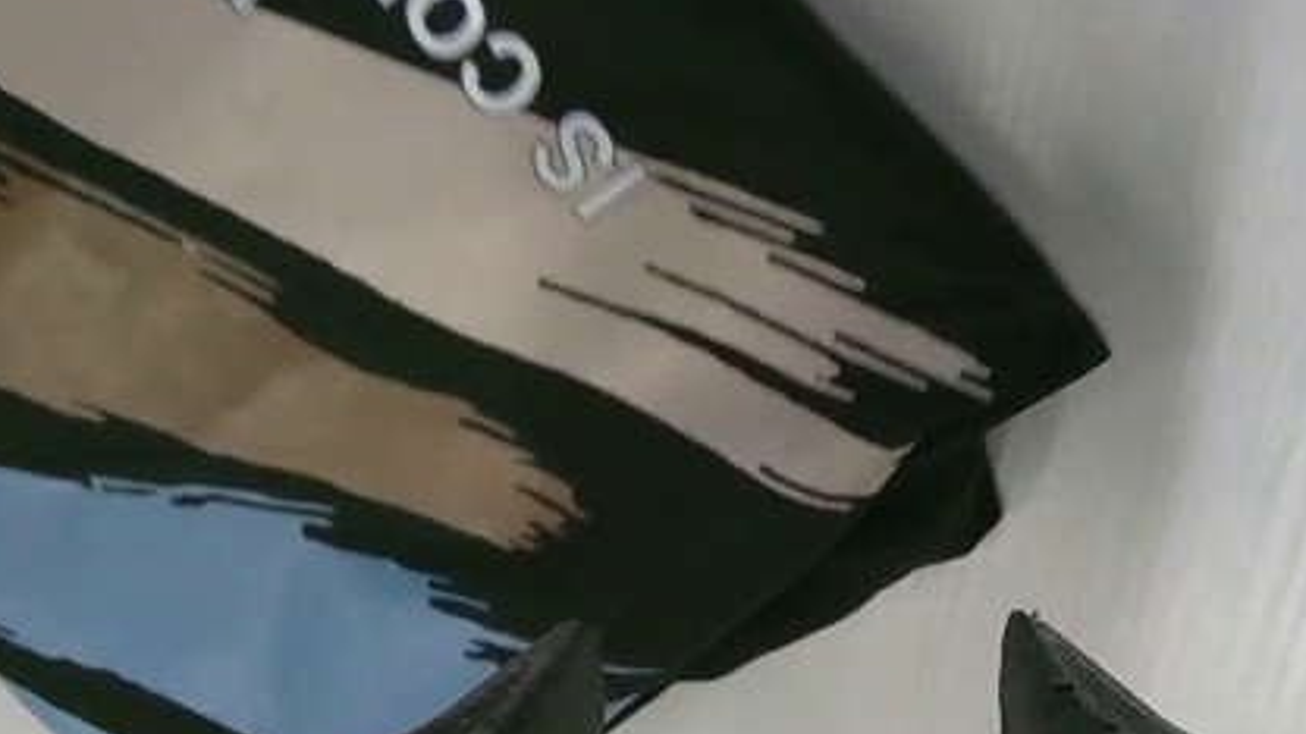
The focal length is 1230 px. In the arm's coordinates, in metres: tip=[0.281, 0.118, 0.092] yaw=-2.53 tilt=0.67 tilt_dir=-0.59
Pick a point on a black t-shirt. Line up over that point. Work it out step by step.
Black t-shirt: pixel (384, 255)
Where the gripper would land: (913, 504)
Error right in the image ≈ -0.084 m
Error up in the image ≈ 0.041 m
Image right, in the arm's axes = (cos(yaw), sin(yaw)) = (cos(-2.53), sin(-2.53)) = (-0.819, -0.574)
Image up, in the arm's axes = (-sin(yaw), cos(yaw)) = (0.574, -0.819)
Move = error right × image right + error up × image up = -0.084 × (-0.819, -0.574) + 0.041 × (0.574, -0.819) = (0.092, 0.015) m
Target = tip + move = (0.281, 0.118) + (0.092, 0.015) = (0.373, 0.133) m
Length of the move = √(0.092² + 0.015²) = 0.093 m
Already lined up (within 0.02 m)? 0.093 ≥ 0.02, so no
